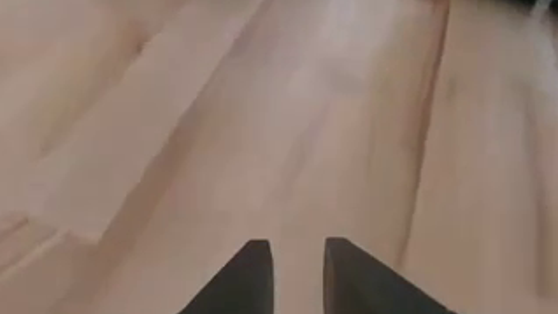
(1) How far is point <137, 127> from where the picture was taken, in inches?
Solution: 12.1 in
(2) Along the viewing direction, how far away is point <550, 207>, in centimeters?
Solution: 35.5 cm
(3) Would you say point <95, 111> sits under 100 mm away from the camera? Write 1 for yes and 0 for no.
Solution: 0
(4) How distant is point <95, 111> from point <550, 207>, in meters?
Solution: 0.275 m
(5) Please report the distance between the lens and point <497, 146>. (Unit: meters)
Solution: 0.382 m
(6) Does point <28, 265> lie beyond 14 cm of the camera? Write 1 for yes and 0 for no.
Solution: 1
